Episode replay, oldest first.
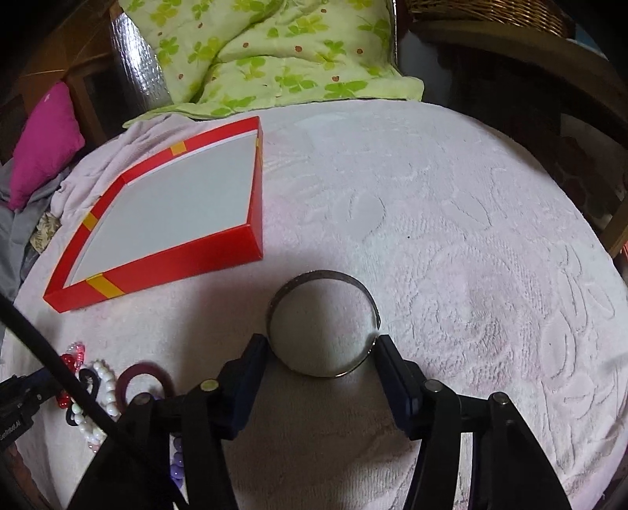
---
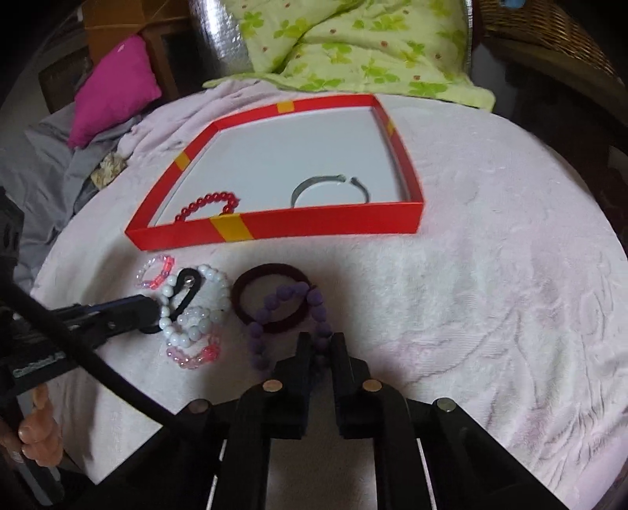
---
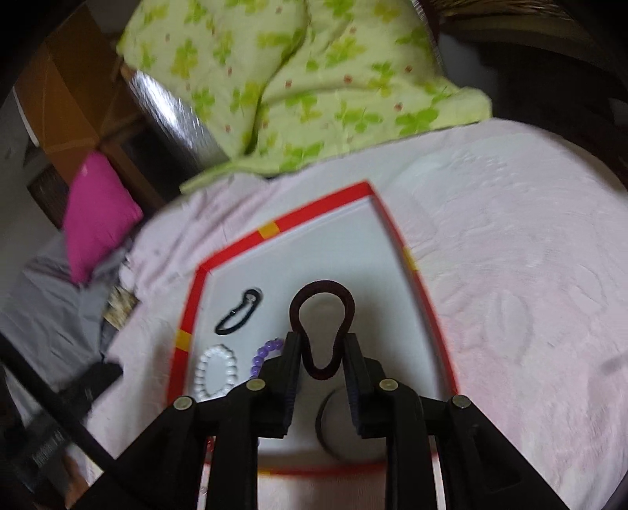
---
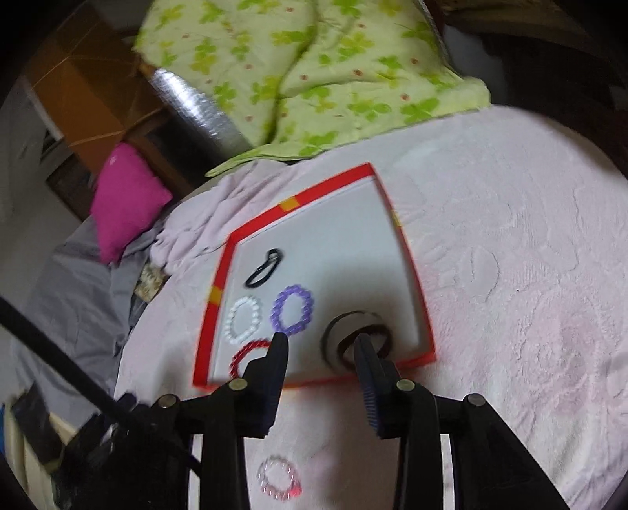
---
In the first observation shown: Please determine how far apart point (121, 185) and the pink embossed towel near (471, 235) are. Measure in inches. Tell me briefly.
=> approx 18.2 inches
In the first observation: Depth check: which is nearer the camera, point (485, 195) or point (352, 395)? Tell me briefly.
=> Looks like point (352, 395).
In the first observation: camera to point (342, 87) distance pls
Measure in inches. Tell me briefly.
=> About 15.6 inches.
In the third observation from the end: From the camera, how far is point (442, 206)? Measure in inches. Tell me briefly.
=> Maybe 7.1 inches.
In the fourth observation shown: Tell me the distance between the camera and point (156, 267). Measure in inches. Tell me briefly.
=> Looks like 24.0 inches.
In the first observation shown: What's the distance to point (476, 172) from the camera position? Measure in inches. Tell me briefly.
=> Maybe 8.4 inches.
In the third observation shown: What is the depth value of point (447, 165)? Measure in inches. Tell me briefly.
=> Estimated at 11.0 inches.
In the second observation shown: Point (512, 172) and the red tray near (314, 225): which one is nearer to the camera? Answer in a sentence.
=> The red tray near (314, 225) is nearer.
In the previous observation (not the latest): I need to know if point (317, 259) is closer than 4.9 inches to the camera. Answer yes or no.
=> No
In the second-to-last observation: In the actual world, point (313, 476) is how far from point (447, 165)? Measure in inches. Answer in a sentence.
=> The distance is about 14.8 inches.
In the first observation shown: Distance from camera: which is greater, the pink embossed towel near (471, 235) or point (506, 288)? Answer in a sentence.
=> The more distant is the pink embossed towel near (471, 235).
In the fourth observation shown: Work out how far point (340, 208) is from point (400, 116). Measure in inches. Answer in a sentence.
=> I get 12.3 inches.
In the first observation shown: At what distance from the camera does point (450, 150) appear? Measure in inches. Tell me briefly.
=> Close to 9.6 inches.
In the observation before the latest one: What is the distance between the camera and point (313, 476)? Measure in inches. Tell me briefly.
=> Depth: 4.4 inches.
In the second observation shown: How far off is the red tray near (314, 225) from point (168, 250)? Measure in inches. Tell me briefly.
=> roughly 5.7 inches
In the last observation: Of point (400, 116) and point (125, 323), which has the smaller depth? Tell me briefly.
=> point (400, 116)
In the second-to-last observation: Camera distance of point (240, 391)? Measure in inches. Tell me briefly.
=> 2.8 inches.
